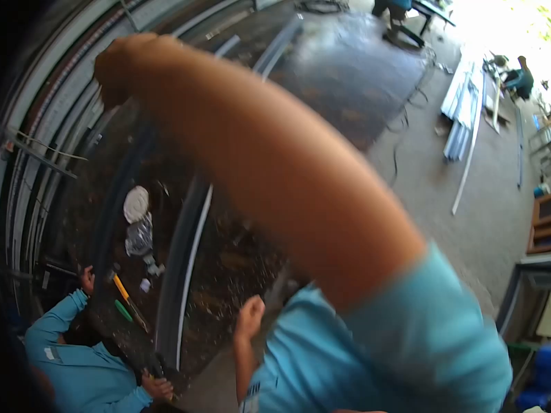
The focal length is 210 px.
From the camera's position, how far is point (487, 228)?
1.17m

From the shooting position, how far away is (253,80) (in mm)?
108

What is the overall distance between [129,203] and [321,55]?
3.558 feet

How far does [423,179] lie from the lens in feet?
4.37

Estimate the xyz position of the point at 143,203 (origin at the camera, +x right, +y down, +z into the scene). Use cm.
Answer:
(-50.2, -0.9, 69.2)

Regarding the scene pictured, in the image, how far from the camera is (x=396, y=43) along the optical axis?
0.83 metres

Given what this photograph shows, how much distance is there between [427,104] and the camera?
58.06 inches

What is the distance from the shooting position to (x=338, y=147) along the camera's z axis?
104 millimetres

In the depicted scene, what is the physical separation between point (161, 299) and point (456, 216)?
1.90m

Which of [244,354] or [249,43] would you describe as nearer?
[244,354]

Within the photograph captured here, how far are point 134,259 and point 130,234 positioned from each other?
0.09m

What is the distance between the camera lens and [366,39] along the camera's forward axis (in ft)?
2.83

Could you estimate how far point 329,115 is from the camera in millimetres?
713

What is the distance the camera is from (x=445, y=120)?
4.541 ft

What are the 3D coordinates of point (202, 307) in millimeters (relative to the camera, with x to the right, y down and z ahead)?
(-242, 312, 589)

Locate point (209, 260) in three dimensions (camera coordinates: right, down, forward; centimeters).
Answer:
(-20.9, 16.4, 62.0)

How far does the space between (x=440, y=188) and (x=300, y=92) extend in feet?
4.37

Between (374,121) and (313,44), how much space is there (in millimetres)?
605

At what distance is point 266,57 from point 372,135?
57.2 cm
